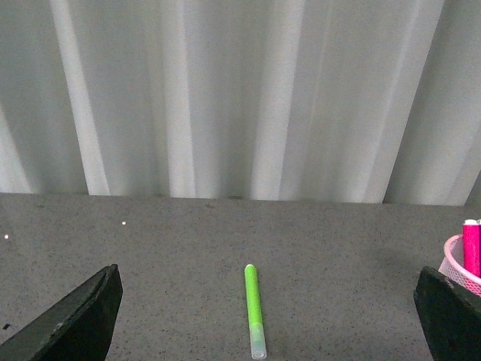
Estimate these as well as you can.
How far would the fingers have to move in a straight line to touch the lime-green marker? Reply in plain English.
I'd put it at 355 mm.
